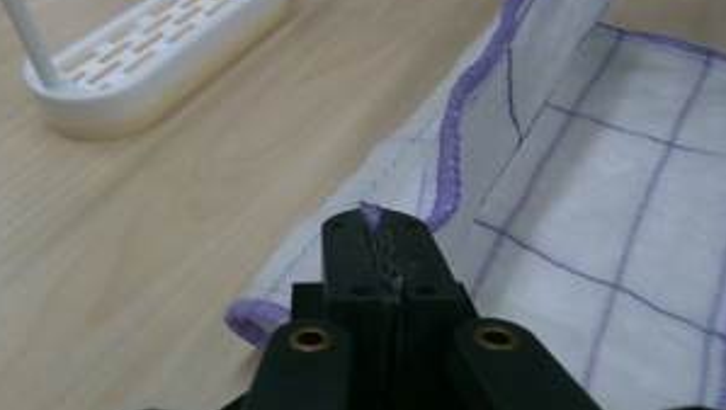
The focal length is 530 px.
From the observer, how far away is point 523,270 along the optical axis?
0.204 meters

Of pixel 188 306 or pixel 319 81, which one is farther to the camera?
pixel 319 81

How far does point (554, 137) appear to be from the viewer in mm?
255

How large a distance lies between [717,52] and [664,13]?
4.4 centimetres

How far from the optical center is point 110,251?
0.660ft

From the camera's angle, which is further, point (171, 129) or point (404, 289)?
point (171, 129)

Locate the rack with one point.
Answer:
[159,40]

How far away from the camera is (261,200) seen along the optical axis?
0.727 ft

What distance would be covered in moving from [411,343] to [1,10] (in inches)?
14.33

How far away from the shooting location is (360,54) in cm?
29.4

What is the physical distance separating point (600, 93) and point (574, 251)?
107mm

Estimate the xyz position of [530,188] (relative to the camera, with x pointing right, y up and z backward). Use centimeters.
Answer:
(7.2, 0.7, -23.3)

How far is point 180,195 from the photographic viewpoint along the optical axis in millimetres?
222

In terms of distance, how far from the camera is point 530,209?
8.83 inches

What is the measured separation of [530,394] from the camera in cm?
6.1

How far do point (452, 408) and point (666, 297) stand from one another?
0.158m

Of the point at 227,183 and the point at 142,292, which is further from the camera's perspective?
the point at 227,183

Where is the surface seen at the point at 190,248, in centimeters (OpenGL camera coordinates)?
(-6.8, -1.7, -20.4)
